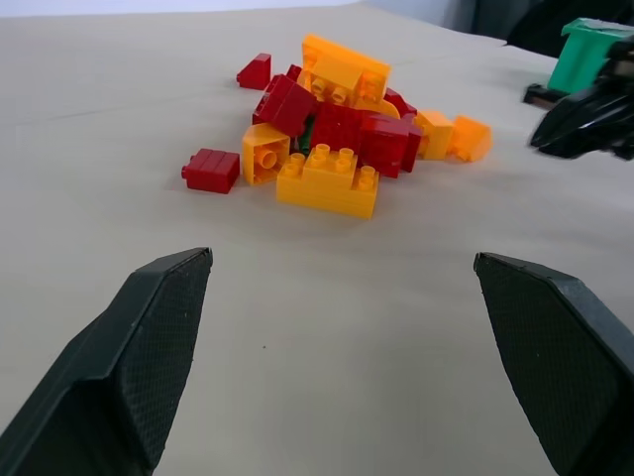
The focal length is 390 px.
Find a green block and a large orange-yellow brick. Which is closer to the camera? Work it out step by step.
Green block: pixel (308, 134), depth ≈ 26.5 cm
Large orange-yellow brick: pixel (329, 179), depth ≈ 23.6 cm
Depths: 23.6 < 26.5
Closer to the camera: large orange-yellow brick
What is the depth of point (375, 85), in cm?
26.0
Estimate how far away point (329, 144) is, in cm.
25.4
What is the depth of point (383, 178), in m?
0.29
